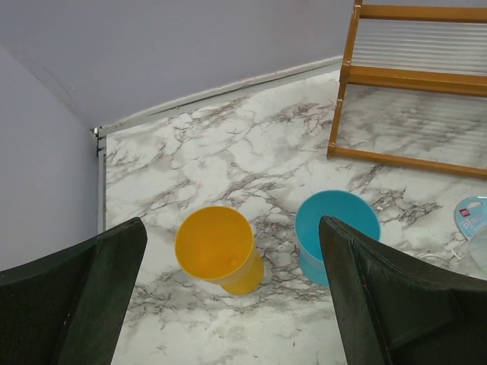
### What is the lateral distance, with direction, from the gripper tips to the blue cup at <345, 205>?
The left/right gap between the gripper fingers and the blue cup at <345, 205> measures 5 inches to the right.

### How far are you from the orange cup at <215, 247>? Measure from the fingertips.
Straight-line range from the fingertips to the orange cup at <215, 247>: 10 inches.

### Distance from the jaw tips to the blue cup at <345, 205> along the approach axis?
The approach-axis offset between the TCP and the blue cup at <345, 205> is 4 inches.

